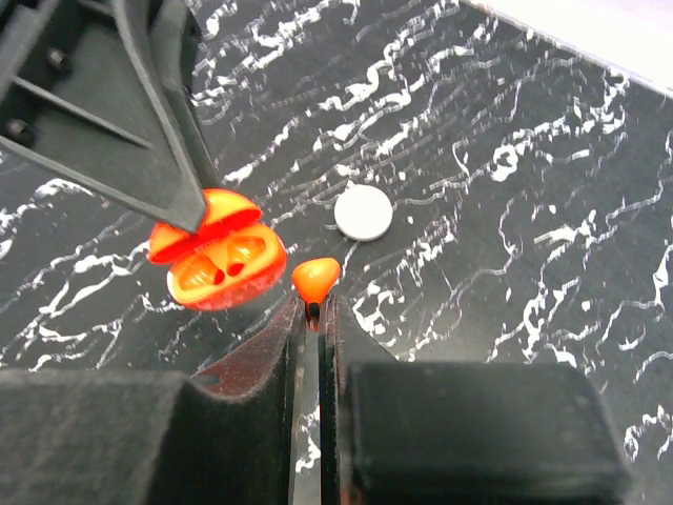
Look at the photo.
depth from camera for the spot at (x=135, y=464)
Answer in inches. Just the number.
1.2
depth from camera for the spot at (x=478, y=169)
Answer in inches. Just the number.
15.2
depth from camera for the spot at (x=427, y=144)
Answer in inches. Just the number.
15.9
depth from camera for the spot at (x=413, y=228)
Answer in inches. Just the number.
14.3
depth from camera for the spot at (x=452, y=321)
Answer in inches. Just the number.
12.7
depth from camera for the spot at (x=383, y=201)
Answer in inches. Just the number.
14.2
